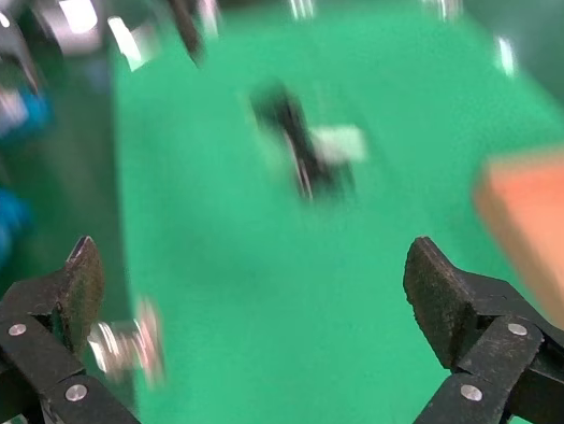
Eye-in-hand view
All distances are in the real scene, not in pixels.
Euclidean pixel (124, 147)–pixel (194, 115) - 102 mm.
farther from viewpoint pixel (445, 226) vs pixel (168, 282) - Pixel (445, 226).
Distance (pixel (168, 282), pixel (365, 265)) - 197 mm.
closer to camera (pixel (194, 115) vs pixel (557, 342)) - Pixel (557, 342).
pixel (124, 147) compared to pixel (365, 265), nearer - Pixel (365, 265).
